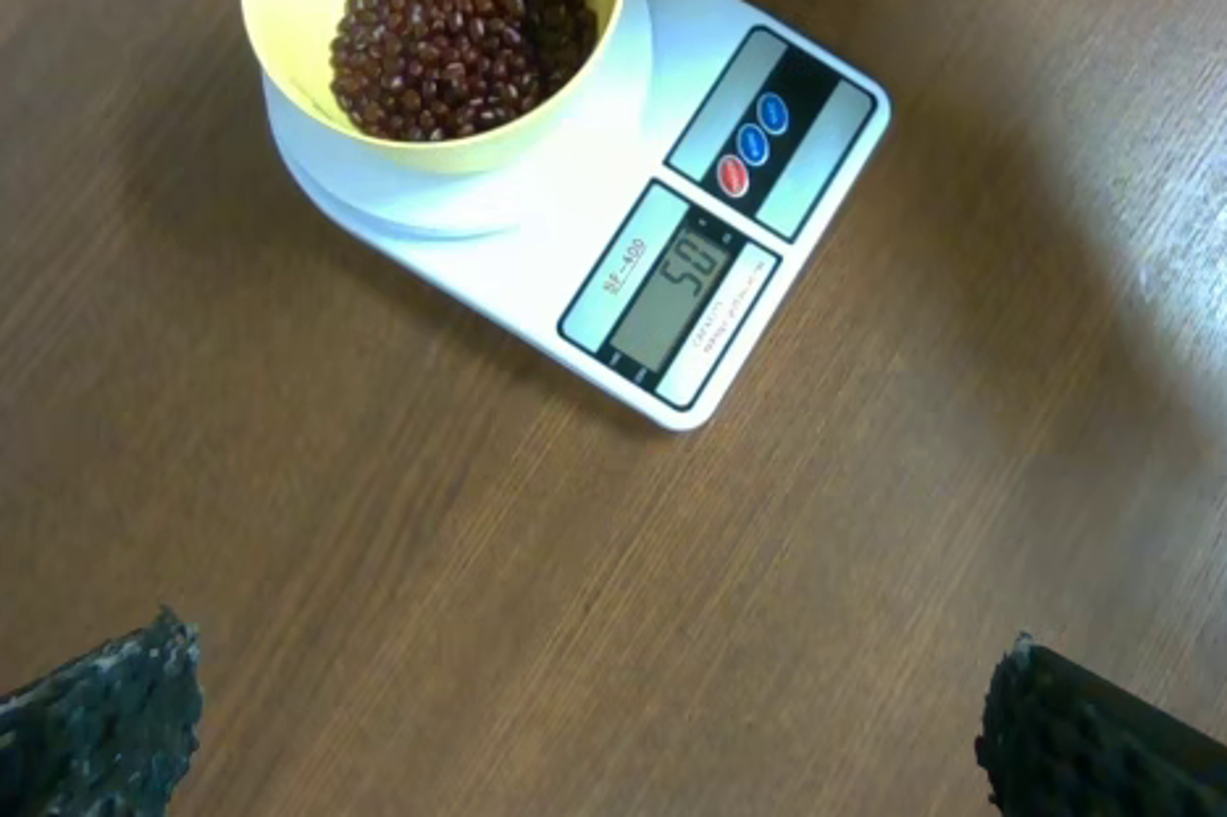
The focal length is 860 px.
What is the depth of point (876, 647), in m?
0.29
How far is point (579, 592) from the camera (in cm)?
30.2
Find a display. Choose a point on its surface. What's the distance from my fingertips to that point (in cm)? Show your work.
Where the fingertips would meet: at (597, 685), depth ≈ 9.5 cm
Display: at (684, 279), depth ≈ 30.5 cm
Ahead = object depth − fingertip depth = 30.5 − 9.5 = 21.0 cm
Right of the fingertips ≈ 2.9 cm
Down from the fingertips ≈ -7.1 cm
Total distance = √(ahead² + right² + down²) = √(21.0² + 2.9² + (-7.1)²) = 22.4 cm
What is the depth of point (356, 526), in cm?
31.1
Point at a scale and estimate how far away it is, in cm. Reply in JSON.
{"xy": [624, 245], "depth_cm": 30.5}
